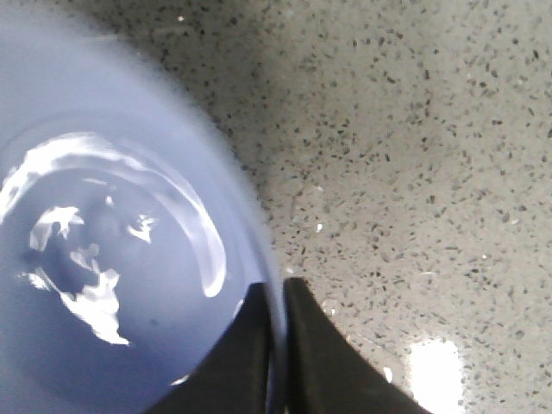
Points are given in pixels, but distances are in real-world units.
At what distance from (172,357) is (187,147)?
0.076 metres

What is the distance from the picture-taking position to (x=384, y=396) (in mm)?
64

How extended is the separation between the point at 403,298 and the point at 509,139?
73 millimetres

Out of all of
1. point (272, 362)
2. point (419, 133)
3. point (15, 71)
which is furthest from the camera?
point (419, 133)

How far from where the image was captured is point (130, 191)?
0.504 ft

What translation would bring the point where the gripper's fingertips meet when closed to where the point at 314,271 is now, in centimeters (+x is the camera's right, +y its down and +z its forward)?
(1.4, -0.2, 5.4)

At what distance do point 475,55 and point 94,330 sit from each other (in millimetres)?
176

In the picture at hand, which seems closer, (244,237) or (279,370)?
(279,370)

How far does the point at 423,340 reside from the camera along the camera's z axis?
0.170 meters

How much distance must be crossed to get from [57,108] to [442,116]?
14.0 cm

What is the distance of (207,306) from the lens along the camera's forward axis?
0.156 metres

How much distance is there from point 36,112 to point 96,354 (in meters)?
0.089

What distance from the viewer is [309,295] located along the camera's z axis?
0.339 ft

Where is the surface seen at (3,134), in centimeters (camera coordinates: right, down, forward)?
(-9.6, -2.2, 14.8)

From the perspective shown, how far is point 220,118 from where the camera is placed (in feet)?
0.555

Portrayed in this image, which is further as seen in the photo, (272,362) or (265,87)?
(265,87)

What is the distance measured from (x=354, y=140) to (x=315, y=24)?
0.047 m

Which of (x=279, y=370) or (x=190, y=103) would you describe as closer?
(x=279, y=370)

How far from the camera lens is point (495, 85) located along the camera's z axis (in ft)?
0.527

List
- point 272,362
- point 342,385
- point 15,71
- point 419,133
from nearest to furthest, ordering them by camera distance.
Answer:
point 342,385 → point 272,362 → point 15,71 → point 419,133

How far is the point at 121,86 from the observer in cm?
14.9

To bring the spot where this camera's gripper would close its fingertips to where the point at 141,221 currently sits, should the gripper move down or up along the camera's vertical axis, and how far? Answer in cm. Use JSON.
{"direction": "up", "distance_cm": 2.3}

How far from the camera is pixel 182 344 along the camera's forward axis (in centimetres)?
15.4

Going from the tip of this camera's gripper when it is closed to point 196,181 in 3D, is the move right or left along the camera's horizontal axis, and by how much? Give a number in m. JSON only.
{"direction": "left", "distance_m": 0.031}

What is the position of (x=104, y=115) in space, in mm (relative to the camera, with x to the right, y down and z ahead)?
(-61, -29, 149)

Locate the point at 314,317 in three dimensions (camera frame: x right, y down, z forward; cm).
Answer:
(0.8, 2.6, 9.2)

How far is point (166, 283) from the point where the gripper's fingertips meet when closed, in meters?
0.058
